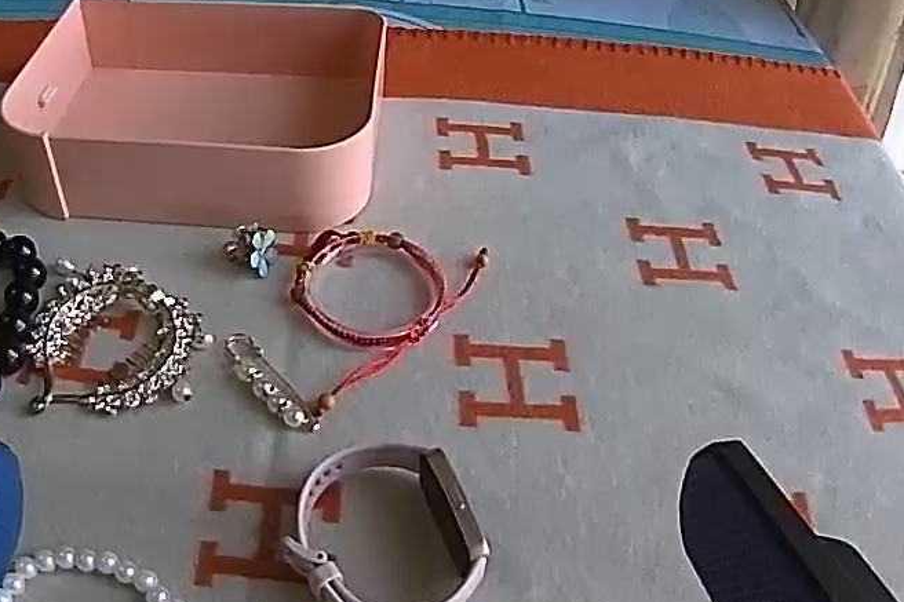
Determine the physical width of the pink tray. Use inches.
7.6
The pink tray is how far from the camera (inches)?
17.9
